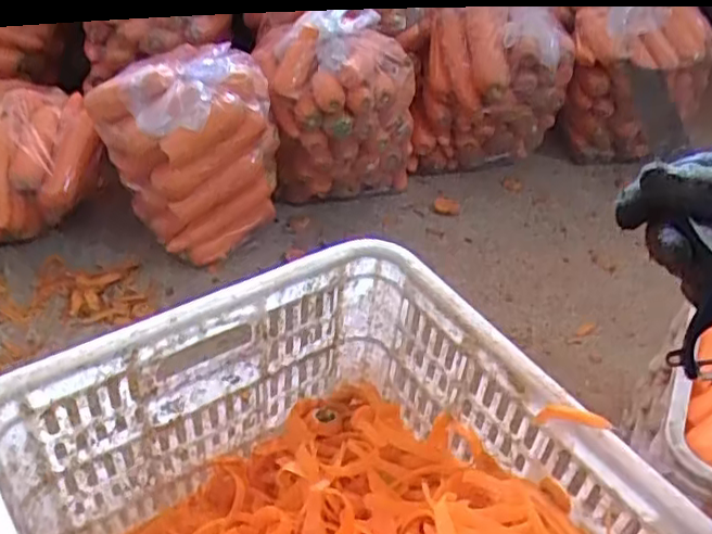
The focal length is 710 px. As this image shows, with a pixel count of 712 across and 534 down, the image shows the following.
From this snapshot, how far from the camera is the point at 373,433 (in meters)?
0.714

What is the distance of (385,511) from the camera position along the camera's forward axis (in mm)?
630

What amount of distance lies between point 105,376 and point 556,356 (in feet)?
2.251

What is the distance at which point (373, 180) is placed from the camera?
1.362m

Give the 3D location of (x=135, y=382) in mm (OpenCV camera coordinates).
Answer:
(-195, 102, 623)

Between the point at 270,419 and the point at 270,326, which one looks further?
the point at 270,419

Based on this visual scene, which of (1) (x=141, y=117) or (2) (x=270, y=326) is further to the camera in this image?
(1) (x=141, y=117)

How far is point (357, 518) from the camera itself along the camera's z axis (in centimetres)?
67.0

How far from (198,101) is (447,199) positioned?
552 millimetres

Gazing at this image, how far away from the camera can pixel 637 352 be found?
3.530 feet

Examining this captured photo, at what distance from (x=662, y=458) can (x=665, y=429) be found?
0.092ft

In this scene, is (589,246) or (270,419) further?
(589,246)

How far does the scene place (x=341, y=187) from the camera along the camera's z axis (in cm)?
134.6

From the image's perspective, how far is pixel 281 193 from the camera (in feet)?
4.418

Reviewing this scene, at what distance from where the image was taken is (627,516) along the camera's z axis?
21.12 inches

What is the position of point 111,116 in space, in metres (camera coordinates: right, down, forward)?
(-0.363, -0.223, 1.048)

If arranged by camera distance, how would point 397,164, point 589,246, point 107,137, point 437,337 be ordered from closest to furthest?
1. point 437,337
2. point 107,137
3. point 589,246
4. point 397,164

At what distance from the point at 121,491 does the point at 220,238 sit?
53.2 cm

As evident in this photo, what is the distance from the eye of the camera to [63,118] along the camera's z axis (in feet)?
3.845

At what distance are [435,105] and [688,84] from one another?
675 millimetres

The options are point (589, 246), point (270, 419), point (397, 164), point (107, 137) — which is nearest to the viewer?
point (270, 419)

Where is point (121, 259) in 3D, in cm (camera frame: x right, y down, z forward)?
(-40.2, -1.2, 121.1)

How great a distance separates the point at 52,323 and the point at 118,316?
9.8 centimetres
